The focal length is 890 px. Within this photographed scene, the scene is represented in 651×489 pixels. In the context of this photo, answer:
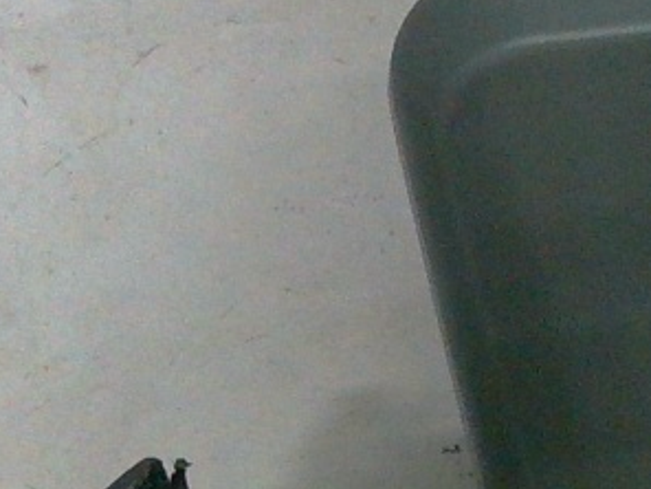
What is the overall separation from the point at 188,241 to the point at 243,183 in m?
0.015

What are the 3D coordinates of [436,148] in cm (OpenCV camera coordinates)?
(1.8, -1.6, 14.7)

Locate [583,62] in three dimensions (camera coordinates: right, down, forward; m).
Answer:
(0.051, -0.036, 0.171)

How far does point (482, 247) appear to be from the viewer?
0.137 meters

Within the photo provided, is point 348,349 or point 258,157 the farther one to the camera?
point 258,157

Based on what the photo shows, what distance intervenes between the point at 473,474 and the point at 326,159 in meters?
0.068

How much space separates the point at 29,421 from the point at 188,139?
5.9cm

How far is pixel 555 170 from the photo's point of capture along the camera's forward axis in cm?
15.2

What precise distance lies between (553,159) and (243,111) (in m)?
0.059

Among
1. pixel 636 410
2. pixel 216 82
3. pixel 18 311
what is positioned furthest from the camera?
pixel 216 82

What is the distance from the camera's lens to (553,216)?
14.3cm

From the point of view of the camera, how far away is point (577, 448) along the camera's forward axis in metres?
0.118

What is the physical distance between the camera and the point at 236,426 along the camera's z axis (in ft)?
0.434

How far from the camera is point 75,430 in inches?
5.23

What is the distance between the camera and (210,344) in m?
0.142

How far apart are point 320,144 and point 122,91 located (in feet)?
0.131

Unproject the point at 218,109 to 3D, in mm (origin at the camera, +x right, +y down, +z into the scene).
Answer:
(-20, -26, 173)

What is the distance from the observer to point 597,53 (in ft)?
0.567

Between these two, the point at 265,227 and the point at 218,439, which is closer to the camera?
the point at 218,439

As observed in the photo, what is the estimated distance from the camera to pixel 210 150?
167 millimetres

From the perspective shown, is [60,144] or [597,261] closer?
[597,261]

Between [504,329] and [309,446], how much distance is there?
1.32 inches

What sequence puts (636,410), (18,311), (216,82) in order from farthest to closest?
(216,82)
(18,311)
(636,410)
